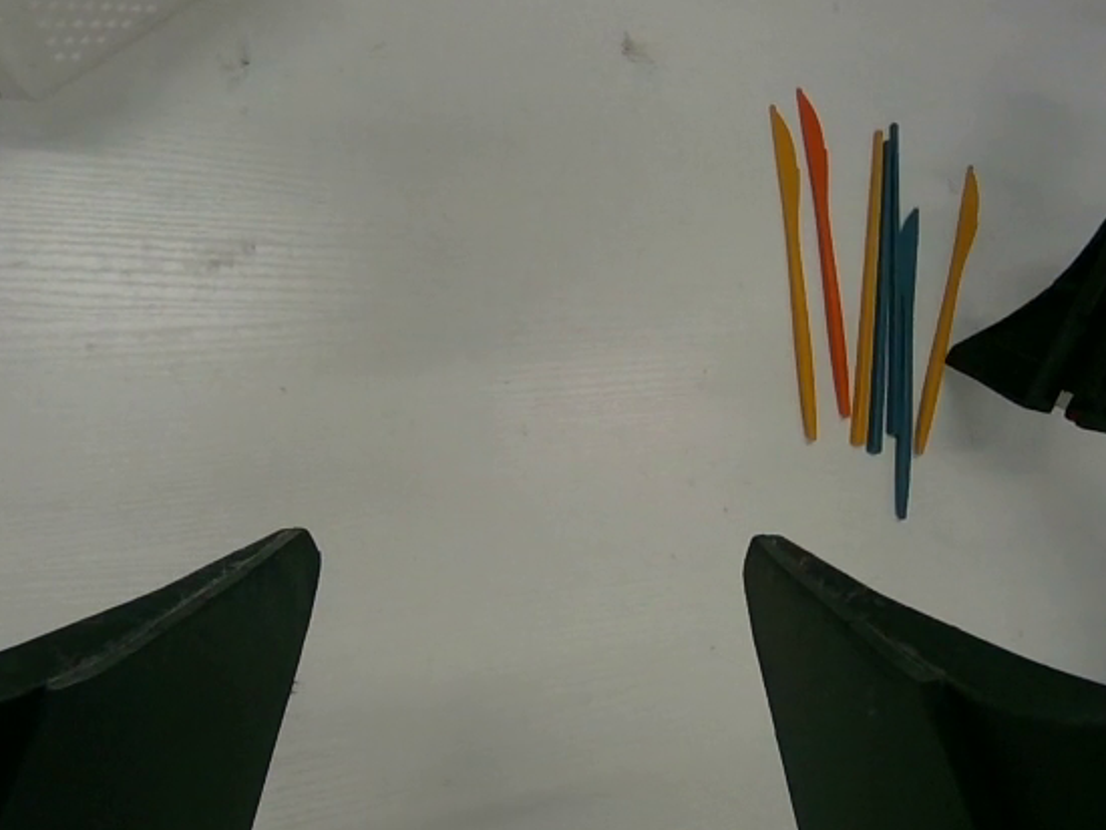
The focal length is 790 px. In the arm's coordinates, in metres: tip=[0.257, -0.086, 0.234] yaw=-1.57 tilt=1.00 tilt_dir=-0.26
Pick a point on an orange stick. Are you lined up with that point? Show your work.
Orange stick: at (815, 145)
Where the gripper would land if lowered vertically: (364, 524)
Offset right in the picture ~ 0.244 m
Offset up in the picture ~ 0.215 m
Picture right, in the arm's axes = (cos(yaw), sin(yaw)) = (cos(-1.57), sin(-1.57)) = (0.001, -1.000)
Picture up, in the arm's axes = (-sin(yaw), cos(yaw)) = (1.000, 0.001)
Move = offset right * picture right + offset up * picture up = 0.244 * (0.001, -1.000) + 0.215 * (1.000, 0.001) = (0.215, -0.244) m
Goal = tip + move = (0.257, -0.086) + (0.215, -0.244) = (0.472, -0.330) m
Distance to move = sqrt(0.215**2 + (-0.244)**2) = 0.325 m
Lined up (within 0.02 m)? 0.325 >= 0.02, so no
